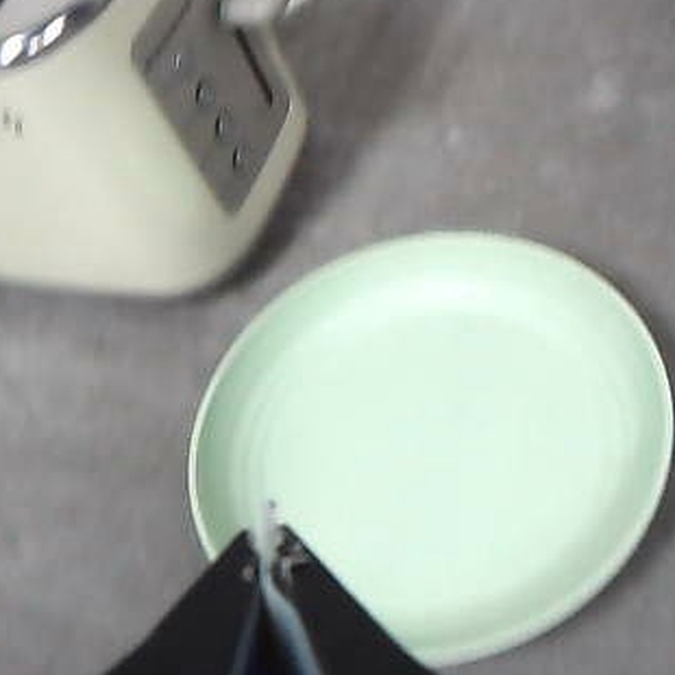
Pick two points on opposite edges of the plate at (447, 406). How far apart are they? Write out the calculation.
Real span ≈ 19.3 cm
Edges: (244, 333), (644, 531)
Span in pixels = √((644 − 244)² + (531 − 333)²) = 446 px
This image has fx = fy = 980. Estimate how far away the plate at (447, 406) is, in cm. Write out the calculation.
Distance from the camera = focal length × real span / span in pixels = 980 × 19.3 / 446 = 42.4 cm
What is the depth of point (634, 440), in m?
0.38
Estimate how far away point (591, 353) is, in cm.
40.5
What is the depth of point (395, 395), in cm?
43.1
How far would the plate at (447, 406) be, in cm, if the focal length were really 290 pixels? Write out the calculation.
Distance from the camera = focal length × real span / span in pixels = 290 × 19.3 / 446 = 12.5 cm
